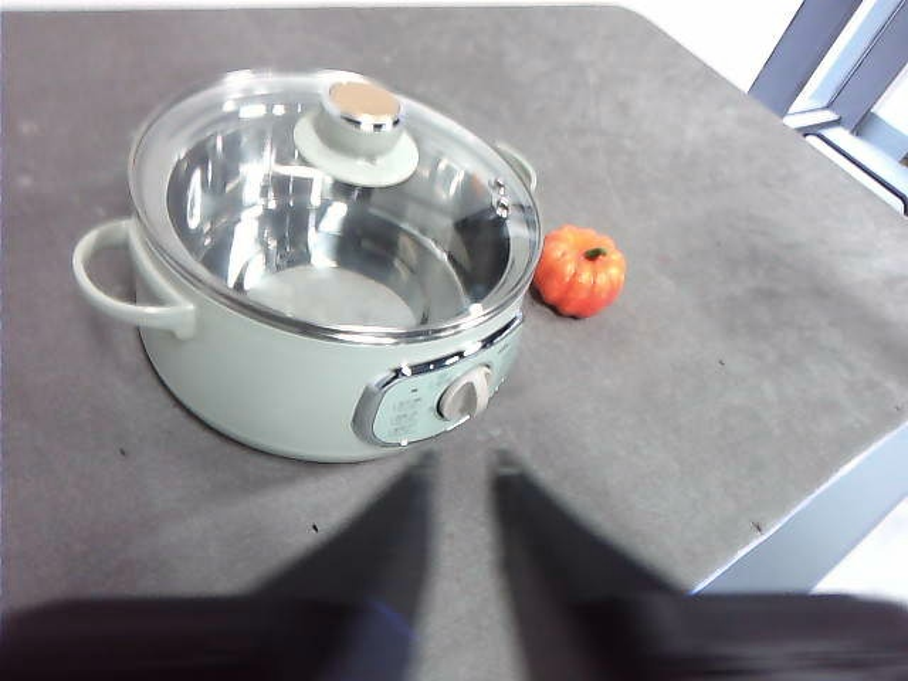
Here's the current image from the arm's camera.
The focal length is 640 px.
Query: If someone pokes the right side of the knob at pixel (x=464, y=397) from the camera's perspective, does it slide closer or farther with respect to the lid?
A: farther
B: closer
Result: B
Query: If paper is unrolled rightward across the image from beyond both, which of the lid or the orange pumpkin vanishes under it first?
A: the orange pumpkin
B: the lid
Result: B
Query: Suppose both were swapped for identical balls at the same spots. Which ball would appear tinier, the knob or the orange pumpkin?
A: the knob
B: the orange pumpkin
Result: B
